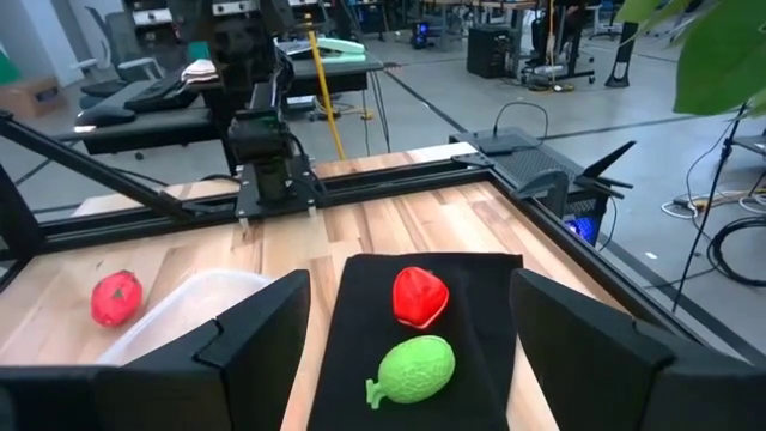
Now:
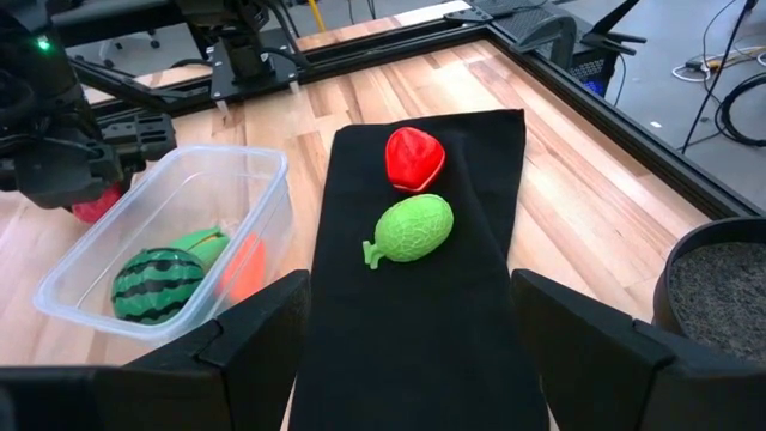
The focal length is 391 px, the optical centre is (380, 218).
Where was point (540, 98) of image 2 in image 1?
[537, 241]
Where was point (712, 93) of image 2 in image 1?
[703, 231]
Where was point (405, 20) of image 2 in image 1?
[416, 157]
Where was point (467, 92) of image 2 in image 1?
[470, 230]
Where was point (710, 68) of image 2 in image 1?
[697, 207]
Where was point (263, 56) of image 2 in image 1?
[287, 183]
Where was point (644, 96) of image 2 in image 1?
[638, 228]
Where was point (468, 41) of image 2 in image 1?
[472, 181]
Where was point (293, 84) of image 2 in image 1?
[312, 208]
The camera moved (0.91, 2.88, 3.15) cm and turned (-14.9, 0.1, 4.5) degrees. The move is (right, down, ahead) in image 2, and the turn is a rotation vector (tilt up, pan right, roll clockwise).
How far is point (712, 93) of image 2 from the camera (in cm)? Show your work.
Same point in image 1: (703, 231)
Lens distortion: small
Corrected for the turn = (703, 231) rotated by (14.9, -0.1, -4.5) degrees = (709, 101)
Shift in y = 101 - 93 = 8 px, too small to triangulate
Depth ≈ 174.6 cm
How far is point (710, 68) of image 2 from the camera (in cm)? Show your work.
Same point in image 1: (697, 207)
Lens distortion: small
Corrected for the turn = (697, 207) rotated by (14.9, -0.1, -4.5) degrees = (706, 76)
Shift in y = 76 - 68 = 8 px, too small to triangulate
Depth ≈ 187.8 cm
